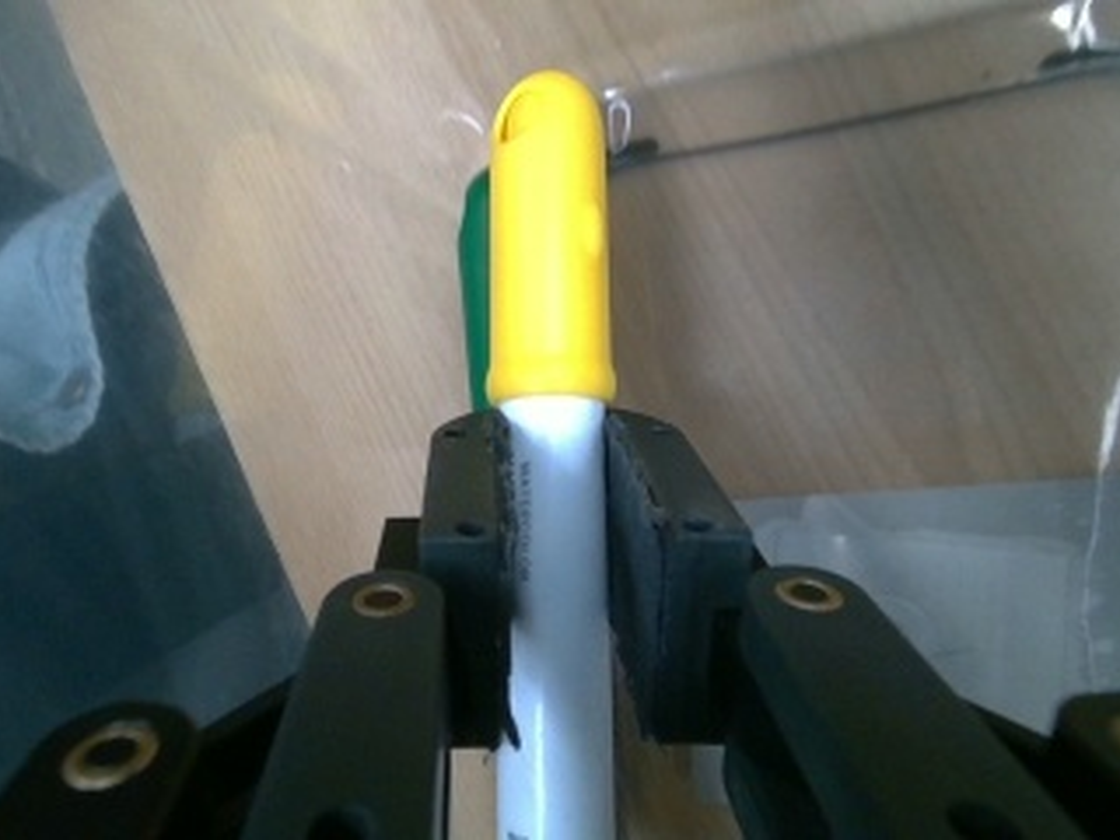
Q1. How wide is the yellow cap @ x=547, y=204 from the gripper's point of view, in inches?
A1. 0.6 in or so.

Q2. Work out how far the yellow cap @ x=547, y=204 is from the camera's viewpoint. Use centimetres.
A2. Maybe 9.9 cm.

